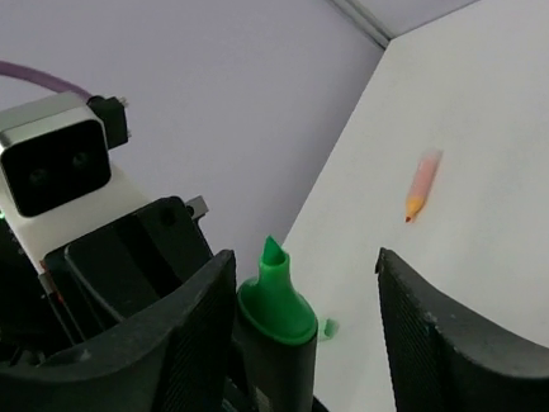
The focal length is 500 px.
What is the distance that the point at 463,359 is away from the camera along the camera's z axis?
0.071m

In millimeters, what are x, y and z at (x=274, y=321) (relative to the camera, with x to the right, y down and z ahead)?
(0, 31, 133)

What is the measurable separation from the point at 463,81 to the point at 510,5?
0.428ft

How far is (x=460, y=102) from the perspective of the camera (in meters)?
0.622

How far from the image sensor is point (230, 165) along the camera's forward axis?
2.789ft

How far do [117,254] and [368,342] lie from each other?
0.378 m

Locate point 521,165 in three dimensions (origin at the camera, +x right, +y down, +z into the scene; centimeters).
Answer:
(24.8, -4.1, 47.7)

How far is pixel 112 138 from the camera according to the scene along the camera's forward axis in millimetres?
229

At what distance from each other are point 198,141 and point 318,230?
0.824ft

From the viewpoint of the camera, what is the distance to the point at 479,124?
0.566 metres

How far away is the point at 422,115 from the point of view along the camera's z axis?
2.236 ft

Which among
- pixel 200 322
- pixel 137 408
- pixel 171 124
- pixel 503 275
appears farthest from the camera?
pixel 171 124

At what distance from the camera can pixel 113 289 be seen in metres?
0.200

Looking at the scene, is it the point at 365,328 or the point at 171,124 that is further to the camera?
the point at 171,124

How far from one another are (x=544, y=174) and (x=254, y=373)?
0.401 meters

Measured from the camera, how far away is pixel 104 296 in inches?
7.77

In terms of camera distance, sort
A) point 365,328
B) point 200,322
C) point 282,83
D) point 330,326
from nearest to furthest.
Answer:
point 200,322 → point 365,328 → point 330,326 → point 282,83

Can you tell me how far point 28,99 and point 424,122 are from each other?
55.6 centimetres

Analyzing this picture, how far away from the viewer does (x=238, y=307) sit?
0.448ft

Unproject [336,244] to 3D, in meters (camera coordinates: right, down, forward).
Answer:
(0.087, 0.053, 0.687)

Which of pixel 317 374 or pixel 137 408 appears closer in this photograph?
pixel 137 408

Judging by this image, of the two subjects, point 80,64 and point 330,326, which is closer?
point 330,326

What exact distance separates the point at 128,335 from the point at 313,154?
0.843 metres
